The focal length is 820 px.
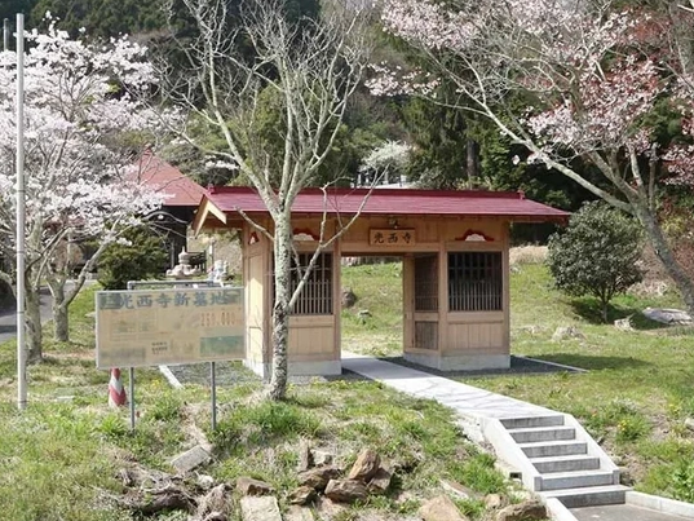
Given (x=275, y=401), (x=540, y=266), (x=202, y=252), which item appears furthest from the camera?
(x=202, y=252)

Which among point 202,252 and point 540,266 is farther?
point 202,252

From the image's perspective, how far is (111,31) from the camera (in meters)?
35.5

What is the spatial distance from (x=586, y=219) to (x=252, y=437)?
1824cm

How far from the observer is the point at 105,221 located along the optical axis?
19104 millimetres

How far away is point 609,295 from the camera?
2484 centimetres

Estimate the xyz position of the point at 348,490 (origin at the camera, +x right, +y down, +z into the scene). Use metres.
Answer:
(0.01, 2.22, 7.95)

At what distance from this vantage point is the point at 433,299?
47.7 ft

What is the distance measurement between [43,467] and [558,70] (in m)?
10.2

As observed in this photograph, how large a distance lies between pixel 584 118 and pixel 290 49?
17.1 feet

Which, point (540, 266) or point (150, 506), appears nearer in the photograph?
point (150, 506)

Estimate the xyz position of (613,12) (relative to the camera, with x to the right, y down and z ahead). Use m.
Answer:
(4.28, -3.98, 12.99)

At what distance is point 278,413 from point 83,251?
90.7ft

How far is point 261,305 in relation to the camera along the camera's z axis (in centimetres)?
1352

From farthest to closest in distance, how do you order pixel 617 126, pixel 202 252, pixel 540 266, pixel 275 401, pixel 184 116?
1. pixel 202 252
2. pixel 540 266
3. pixel 184 116
4. pixel 617 126
5. pixel 275 401

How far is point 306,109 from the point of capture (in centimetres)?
1144

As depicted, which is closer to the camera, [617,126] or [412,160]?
[617,126]

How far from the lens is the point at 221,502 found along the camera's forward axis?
25.2ft

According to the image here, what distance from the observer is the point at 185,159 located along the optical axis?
2637 cm

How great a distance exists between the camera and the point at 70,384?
1300 cm

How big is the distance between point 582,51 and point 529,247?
19.1 meters

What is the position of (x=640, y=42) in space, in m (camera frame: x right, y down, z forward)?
(4.65, -3.46, 12.83)

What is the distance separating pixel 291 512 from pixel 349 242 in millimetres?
6606
